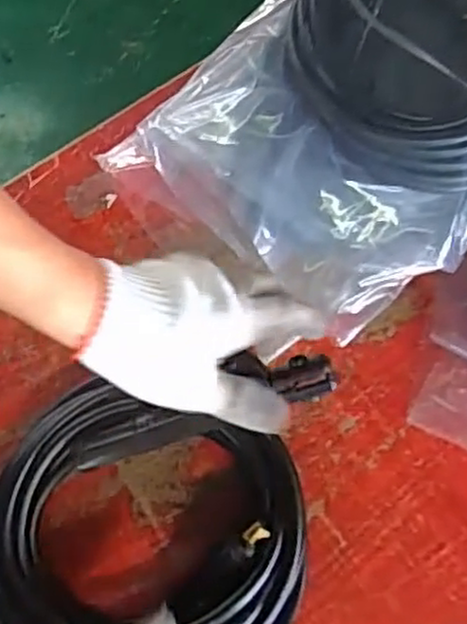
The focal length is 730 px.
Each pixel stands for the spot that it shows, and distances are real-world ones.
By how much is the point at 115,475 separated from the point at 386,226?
0.936ft

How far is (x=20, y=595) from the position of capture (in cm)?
52.0

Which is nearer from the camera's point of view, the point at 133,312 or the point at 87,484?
the point at 133,312

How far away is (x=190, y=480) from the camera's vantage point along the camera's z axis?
0.59 metres

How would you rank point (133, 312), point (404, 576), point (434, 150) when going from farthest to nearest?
point (404, 576) > point (434, 150) > point (133, 312)

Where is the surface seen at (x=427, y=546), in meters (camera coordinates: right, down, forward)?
(0.143, 0.170, 0.575)

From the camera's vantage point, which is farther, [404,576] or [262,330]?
[404,576]

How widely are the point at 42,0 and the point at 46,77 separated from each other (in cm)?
23.2

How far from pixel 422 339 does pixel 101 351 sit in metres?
0.29

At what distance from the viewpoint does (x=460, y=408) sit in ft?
1.94

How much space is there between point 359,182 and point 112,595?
35.6 cm

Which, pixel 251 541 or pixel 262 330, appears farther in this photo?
pixel 251 541

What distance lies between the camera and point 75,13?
5.286 feet

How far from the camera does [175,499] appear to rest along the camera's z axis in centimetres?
58.9

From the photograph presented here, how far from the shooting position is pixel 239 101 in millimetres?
544

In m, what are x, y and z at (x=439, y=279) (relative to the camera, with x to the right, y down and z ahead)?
(0.174, -0.029, 0.624)

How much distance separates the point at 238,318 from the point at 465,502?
0.25 m

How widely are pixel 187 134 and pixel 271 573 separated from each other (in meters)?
0.32

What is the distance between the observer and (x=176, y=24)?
1544mm

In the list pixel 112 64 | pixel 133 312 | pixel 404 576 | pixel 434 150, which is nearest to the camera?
pixel 133 312

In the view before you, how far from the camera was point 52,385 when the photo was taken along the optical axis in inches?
24.06

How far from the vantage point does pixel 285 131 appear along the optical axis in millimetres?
544

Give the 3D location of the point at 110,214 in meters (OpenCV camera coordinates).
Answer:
(-0.111, -0.088, 0.649)
